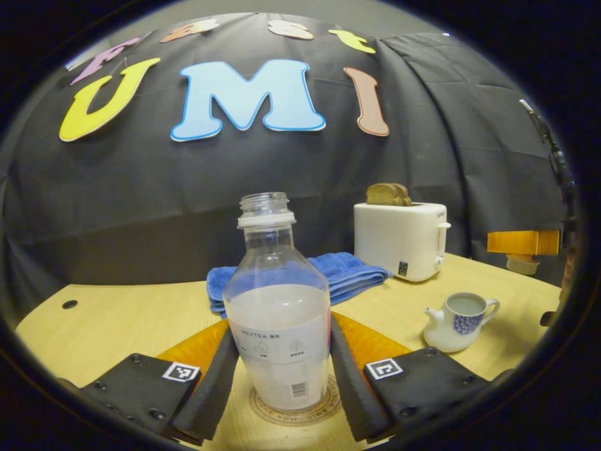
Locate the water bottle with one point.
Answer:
(278,312)

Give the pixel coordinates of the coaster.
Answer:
[297,409]

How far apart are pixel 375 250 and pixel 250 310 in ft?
1.163

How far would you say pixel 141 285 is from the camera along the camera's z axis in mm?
350

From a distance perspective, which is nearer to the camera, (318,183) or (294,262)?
(294,262)

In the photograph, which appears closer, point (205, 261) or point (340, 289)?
point (340, 289)

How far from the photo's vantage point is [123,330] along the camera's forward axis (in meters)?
0.176

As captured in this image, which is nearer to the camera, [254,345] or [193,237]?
[254,345]

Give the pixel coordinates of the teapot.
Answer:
(456, 319)

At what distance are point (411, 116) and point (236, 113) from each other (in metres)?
0.473

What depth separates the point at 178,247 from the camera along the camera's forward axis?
1.221 ft

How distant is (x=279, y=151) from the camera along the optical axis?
1.346ft

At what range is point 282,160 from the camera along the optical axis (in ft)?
1.357

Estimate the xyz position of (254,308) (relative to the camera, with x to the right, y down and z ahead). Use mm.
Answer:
(-19, 41, 79)

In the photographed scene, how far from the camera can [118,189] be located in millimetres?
312

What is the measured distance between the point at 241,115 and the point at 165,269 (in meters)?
0.434

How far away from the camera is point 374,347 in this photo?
7.5 cm

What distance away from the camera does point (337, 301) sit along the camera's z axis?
0.301 m

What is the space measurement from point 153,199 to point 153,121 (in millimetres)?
224

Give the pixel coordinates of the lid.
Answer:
(521, 264)

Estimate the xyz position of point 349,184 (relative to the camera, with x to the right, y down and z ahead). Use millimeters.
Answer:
(118, -112, 464)
